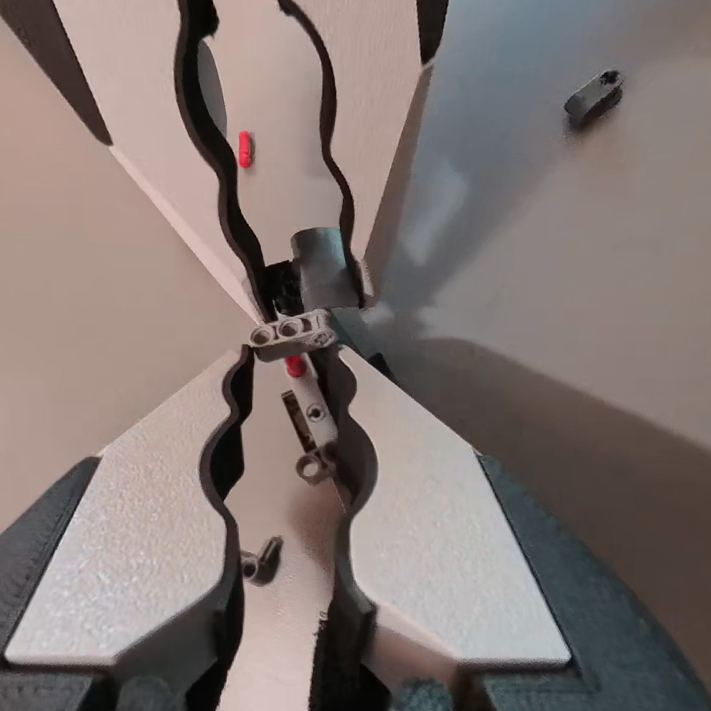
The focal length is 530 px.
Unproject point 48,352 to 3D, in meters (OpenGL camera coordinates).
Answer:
(-0.141, 0.001, -0.226)

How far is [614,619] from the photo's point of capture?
0.225 feet

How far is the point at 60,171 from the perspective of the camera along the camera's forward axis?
0.26 m

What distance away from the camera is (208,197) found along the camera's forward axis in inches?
5.09

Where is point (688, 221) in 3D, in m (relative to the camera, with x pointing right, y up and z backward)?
(0.091, 0.036, -0.165)

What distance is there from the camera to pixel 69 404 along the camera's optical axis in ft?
0.70

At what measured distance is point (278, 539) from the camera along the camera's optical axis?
0.17 meters

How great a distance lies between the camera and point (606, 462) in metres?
0.15

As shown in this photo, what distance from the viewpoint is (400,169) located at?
0.13 metres

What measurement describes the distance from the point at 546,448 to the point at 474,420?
0.02m

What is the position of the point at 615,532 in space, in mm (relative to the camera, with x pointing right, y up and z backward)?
(67, -48, -144)

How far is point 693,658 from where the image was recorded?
13.1cm

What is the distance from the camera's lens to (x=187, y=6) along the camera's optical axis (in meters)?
0.11
